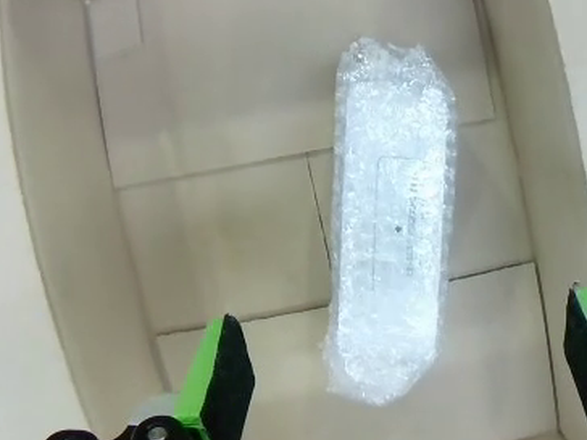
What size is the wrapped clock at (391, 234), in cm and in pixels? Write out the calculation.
True size ~ 17.0 cm
Edges: (386, 404), (398, 48)
Size in the image = sqrt((398 - 386)**2 + (404 - 48)**2) = 356 px
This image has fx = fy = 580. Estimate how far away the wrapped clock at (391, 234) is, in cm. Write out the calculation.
Distance = focal length * true size / size in the image = 580 * 17.0 / 356 = 27.7 cm
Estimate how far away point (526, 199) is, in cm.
34.0
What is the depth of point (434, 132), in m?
0.266
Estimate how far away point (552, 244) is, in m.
0.307
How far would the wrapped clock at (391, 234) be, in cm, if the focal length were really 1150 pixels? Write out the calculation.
Distance = focal length * true size / size in the image = 1150 * 17.0 / 356 = 54.9 cm
